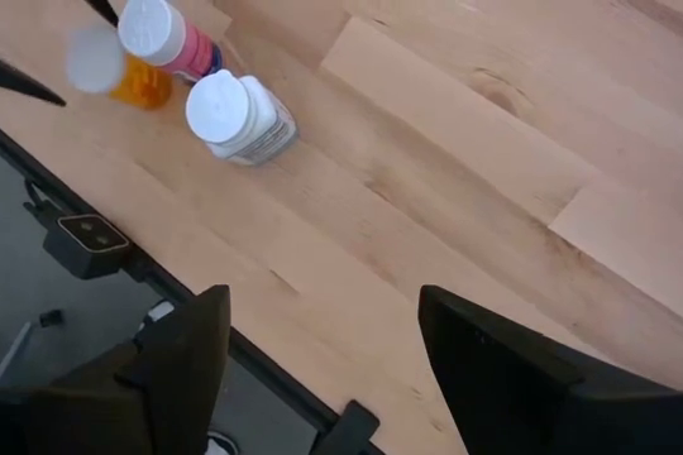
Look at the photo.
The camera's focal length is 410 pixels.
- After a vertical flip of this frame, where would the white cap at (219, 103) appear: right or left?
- left
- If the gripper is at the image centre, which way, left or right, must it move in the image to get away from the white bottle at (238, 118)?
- right
